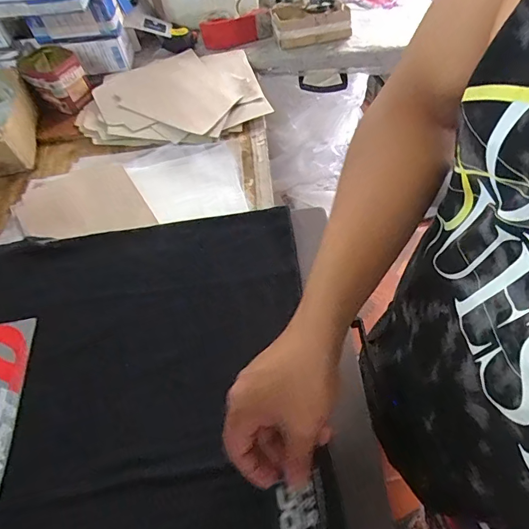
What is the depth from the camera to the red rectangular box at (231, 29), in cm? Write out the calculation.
Opposite edges: (201, 39), (271, 23)
Actual size across the view ≈ 16.4 cm
Apparent size = √((271 − 201)² + (39 − 23)²) = 72 px
Focal length ≈ 420 px
Depth = focal length × actual size / apparent size = 420 × 16.4 / 72 = 95.7 cm
